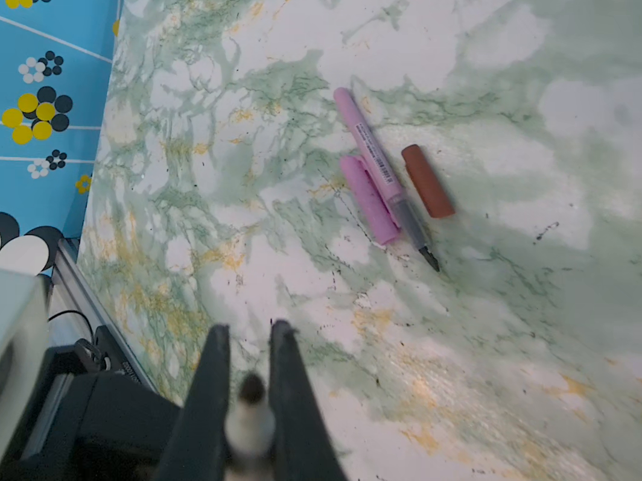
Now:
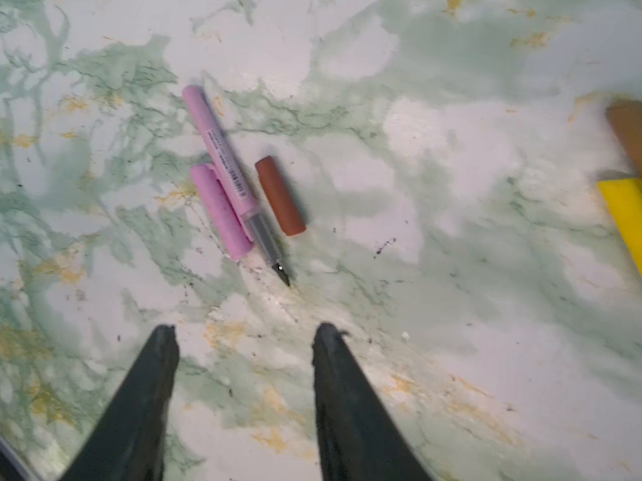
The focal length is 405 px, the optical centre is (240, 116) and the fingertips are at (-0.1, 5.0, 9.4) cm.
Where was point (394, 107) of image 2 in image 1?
[550, 88]
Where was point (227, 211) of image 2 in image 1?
[374, 199]
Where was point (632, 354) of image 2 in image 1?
out of view
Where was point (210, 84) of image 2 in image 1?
[358, 86]
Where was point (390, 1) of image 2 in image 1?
out of view
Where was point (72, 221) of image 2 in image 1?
[235, 214]
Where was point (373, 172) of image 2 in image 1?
[529, 154]
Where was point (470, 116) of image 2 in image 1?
out of view
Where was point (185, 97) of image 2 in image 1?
[335, 99]
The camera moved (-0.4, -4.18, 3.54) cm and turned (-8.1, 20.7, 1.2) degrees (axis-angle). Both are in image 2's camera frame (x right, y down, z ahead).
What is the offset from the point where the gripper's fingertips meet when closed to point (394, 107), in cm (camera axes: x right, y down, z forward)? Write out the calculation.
In image 1: (550, 88)
Lens distortion: small
Without the rotation = (550, 88) rotated by (8.1, -20.7, -1.2) degrees = (364, 35)
Shift in y = 35 − 107 = -72 px
Pixels from centre = 35 − 116 = -81 px
Depth = (focal length × move down − pixels from centre × move ahead) ÷ shift = (405 × (-4.18) − (-81) × 3.54) ÷ (-72) = (-1692.9 − (-286.74)) ÷ (-72) = -1406.16 ÷ (-72) = 19.5 cm
Right of the camera = (x − centre x) × depth ÷ focal length = (394 − 240) × 19.5 ÷ 405 = 7.4 cm
Down from the camera = (y − centre y) × depth ÷ focal length = (107 − 116) × 19.5 ÷ 405 = -0.4 cm
From the fingertips = (right, down, depth) − fingertips = (7.4, -0.4, 19.5) − (-0.1, 5.0, 9.4) = (7.5, -5.4, 10.1) cm
Would the fingertips close on that exact spot? no
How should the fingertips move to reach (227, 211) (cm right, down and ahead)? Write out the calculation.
In image 1: (374, 199)
Lens distortion: small
Without the rotation = (374, 199) rotated by (8.1, -20.7, -1.2) degrees = (223, 136)
Shift in y = 136 − 211 = -75 px
Pixels from centre = 136 − 116 = 20 px
Depth = (focal length × move down − pixels from centre × move ahead) ÷ shift = (405 × (-4.18) − 20 × 3.54) ÷ (-75) = (-1692.9 − 70.8) ÷ (-75) = -1763.7 ÷ (-75) = 23.5 cm
Right of the camera ≈ -0.8 cm
Down from the camera ≈ 5.2 cm
From the fingertips = (right, down, depth) − fingertips = (-0.8, 5.2, 23.5) − (-0.1, 5.0, 9.4) = (-0.7, 0.2, 14.1) cm
Would the fingertips close on that exact spot? no
